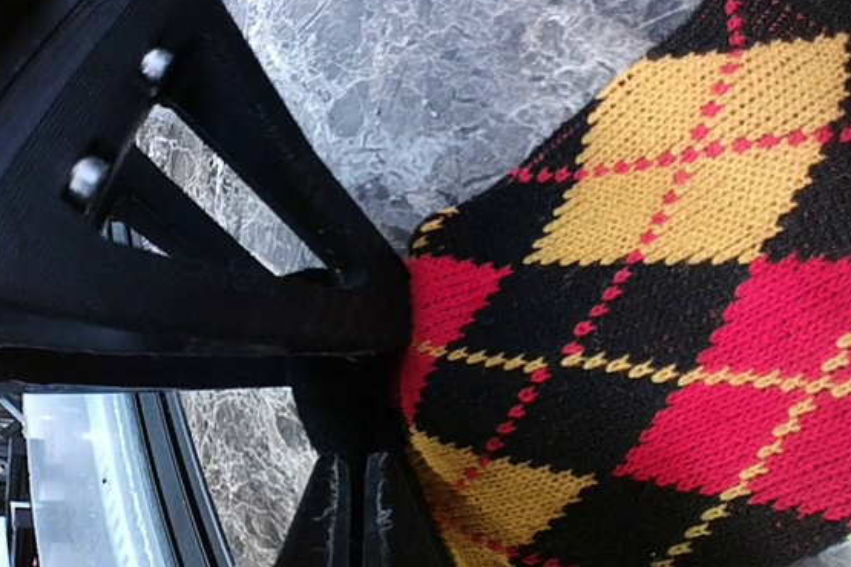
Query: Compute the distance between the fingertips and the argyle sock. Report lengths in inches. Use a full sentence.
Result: The distance from the fingertips to the argyle sock is 2.2 in.
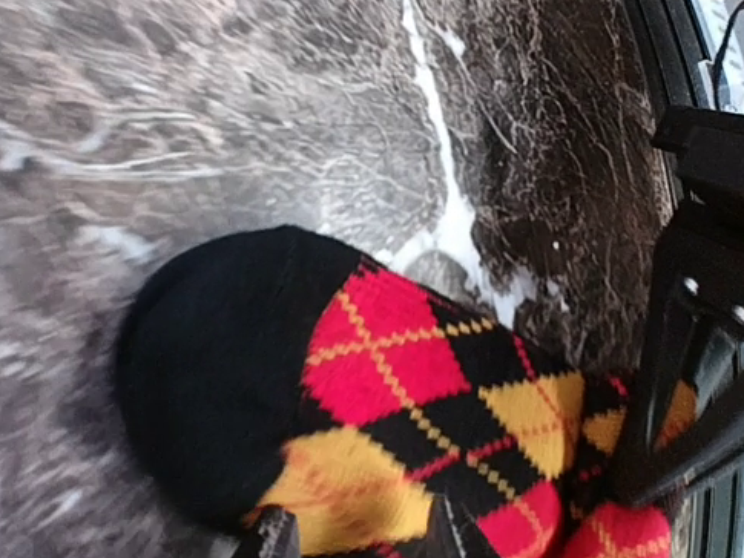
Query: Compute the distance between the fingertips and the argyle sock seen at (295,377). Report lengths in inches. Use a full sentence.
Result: The distance from the fingertips to the argyle sock is 1.3 in.
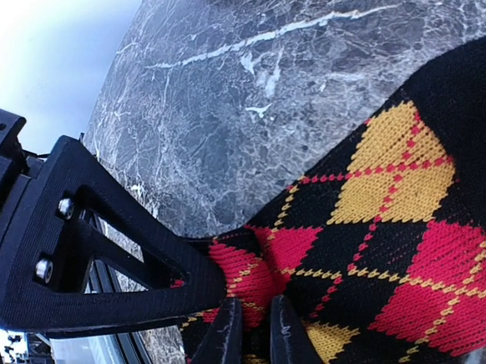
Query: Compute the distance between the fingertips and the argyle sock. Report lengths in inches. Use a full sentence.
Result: The distance from the fingertips to the argyle sock is 2.1 in.
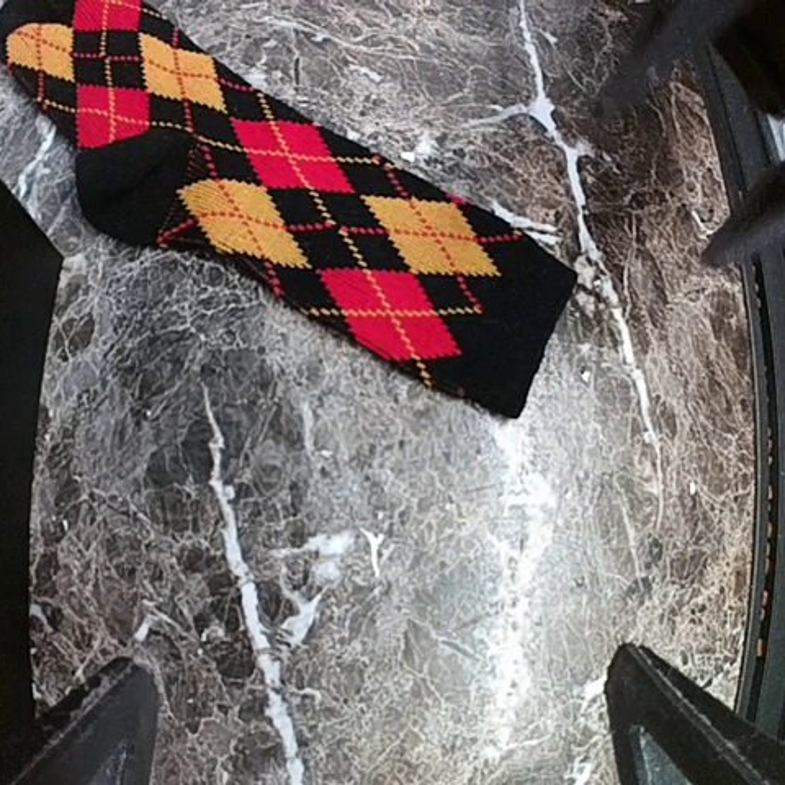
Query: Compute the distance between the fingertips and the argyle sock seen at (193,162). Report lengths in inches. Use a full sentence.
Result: The distance from the fingertips to the argyle sock is 7.5 in.
